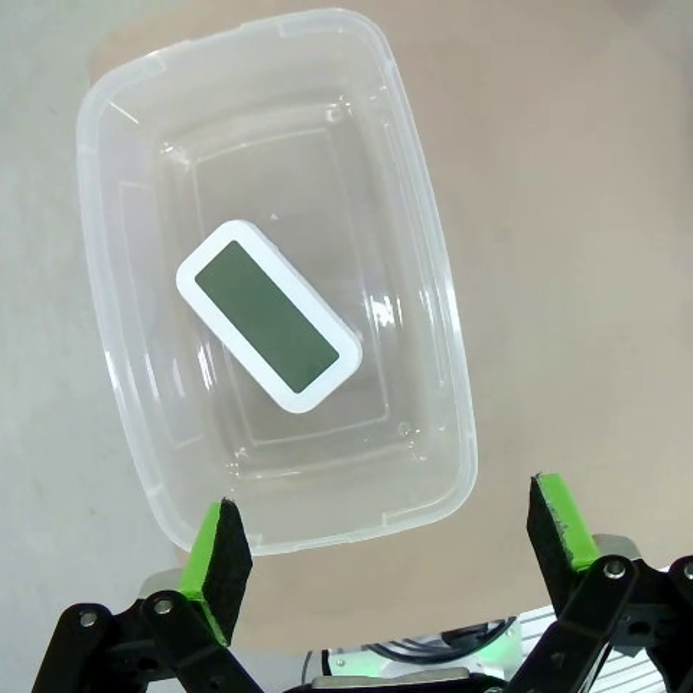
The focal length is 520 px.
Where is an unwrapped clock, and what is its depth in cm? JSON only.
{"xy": [270, 322], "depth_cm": 35.1}
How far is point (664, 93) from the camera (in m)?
0.373
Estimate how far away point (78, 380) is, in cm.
128.8
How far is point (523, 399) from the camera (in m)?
0.402
